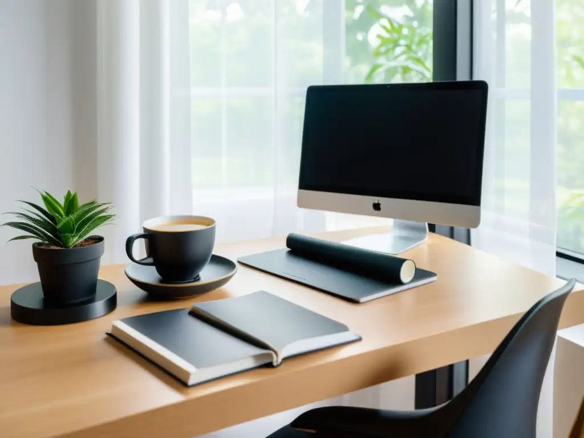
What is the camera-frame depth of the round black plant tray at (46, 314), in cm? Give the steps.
Edge pixels: (10, 305), (117, 300)
Actual size parallel to the image plane ≈ 17.1 cm
Size in pixels = √((117 - 10)² + (305 - 300)²) = 107 px
Focal length ≈ 630 px
Depth = focal length · actual size / size in pixels = 630 · 17.1 / 107 = 100.7 cm
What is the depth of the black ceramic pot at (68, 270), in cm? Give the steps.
Edge pixels: (32, 251), (104, 251)
Actual size parallel to the image plane ≈ 11.4 cm
Size in pixels = 104 - 32 = 72 px
Depth = focal length · actual size / size in pixels = 630 · 11.4 / 72 = 99.8 cm
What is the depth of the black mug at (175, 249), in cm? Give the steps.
Edge pixels: (125, 245), (214, 245)
Actual size parallel to the image plane ≈ 15.6 cm
Size in pixels = 214 - 125 = 89 px
Depth = focal length · actual size / size in pixels = 630 · 15.6 / 89 = 110.4 cm
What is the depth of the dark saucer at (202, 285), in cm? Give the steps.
Edge pixels: (126, 276), (237, 265)
Actual size parallel to the image plane ≈ 19.9 cm
Size in pixels = √((237 - 126)² + (276 - 265)²) = 112 px
Depth = focal length · actual size / size in pixels = 630 · 19.9 / 112 = 111.9 cm
